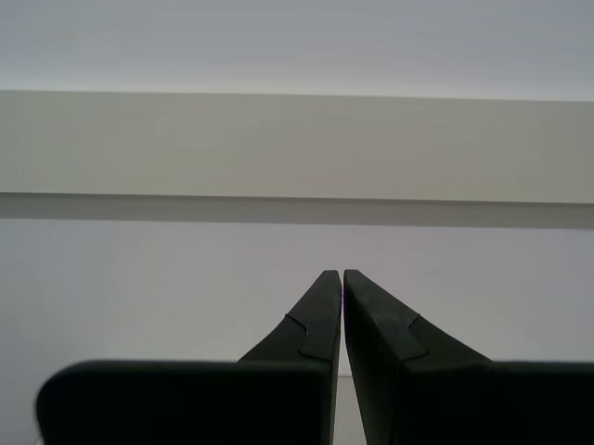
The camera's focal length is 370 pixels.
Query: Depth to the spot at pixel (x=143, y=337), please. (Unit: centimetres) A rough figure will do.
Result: Approx. 58 cm.
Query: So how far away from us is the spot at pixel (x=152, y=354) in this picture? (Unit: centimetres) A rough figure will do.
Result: Approx. 59 cm.
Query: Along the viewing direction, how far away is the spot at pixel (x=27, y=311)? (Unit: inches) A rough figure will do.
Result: Approx. 22 in.
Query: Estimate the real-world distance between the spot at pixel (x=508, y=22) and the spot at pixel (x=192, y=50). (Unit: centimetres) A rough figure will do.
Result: Approx. 39 cm.
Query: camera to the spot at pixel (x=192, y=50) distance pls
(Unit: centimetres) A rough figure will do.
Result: Approx. 45 cm.
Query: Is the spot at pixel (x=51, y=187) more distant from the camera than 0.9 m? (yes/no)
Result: No.
